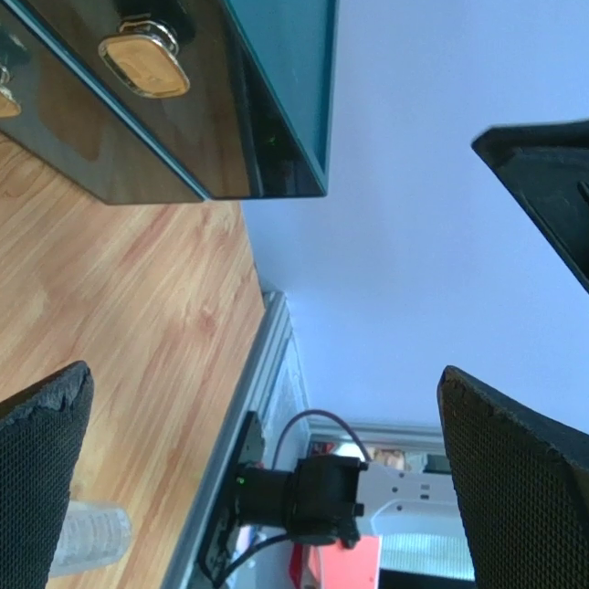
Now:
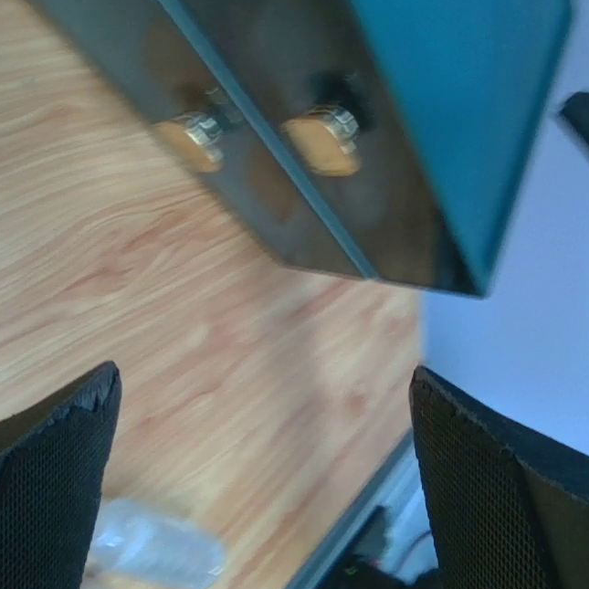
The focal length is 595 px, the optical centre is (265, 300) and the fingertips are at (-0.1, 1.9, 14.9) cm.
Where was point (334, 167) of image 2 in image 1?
[166, 87]
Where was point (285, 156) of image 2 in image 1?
[96, 83]
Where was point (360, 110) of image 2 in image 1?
[181, 16]
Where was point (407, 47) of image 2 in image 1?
out of view
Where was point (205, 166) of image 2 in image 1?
[4, 110]
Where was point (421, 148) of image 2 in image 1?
[249, 49]
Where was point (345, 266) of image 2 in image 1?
[176, 193]
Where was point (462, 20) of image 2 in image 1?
out of view
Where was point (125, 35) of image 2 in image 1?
out of view
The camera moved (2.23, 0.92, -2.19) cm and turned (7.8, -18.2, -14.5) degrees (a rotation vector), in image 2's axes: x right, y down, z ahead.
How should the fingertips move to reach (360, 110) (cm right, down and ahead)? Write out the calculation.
Match in image 1: (181, 16)
Lens distortion: small
With the camera's turn undone = (181, 16) rotated by (-7.8, 18.2, 14.5) degrees = (432, 117)
Parallax in x = 432 − 360 = 72 px
Pixels from centre = 432 − 265 = 167 px
Depth = (focal length × move right − pixels from centre × move ahead) / parallax = (595 × 2.23 − 167 × (-2.19)) / 72 = (1326.85 − (-365.73)) / 72 = 1692.58 / 72 = 23.5 cm
Right of the camera = (x − centre x) × depth / focal length = (360 − 265) × 23.5 / 595 = 3.8 cm
Down from the camera = (y − centre y) × depth / focal length = (110 − 300) × 23.5 / 595 = -7.5 cm
From the fingertips = (right, down, depth) − fingertips = (3.8, -7.5, 23.5) − (-0.1, 1.9, 14.9) = (3.9, -9.4, 8.6) cm
Is that point where the fingertips would close? no
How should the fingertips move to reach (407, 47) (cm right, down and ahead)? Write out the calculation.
Match in image 1: out of view, so can't triangulate
Depth by eye ≈ 23.4 cm
Right of the camera = (x − centre x) × depth / focal length = (407 − 265) × 23.4 / 595 = 5.6 cm
Down from the camera = (y − centre y) × depth / focal length = (47 − 300) × 23.4 / 595 = -9.9 cm
From the fingertips = (right, down, depth) − fingertips = (5.6, -9.9, 23.4) − (-0.1, 1.9, 14.9) = (5.7, -11.8, 8.5) cm
Is that point where the fingertips would close? no
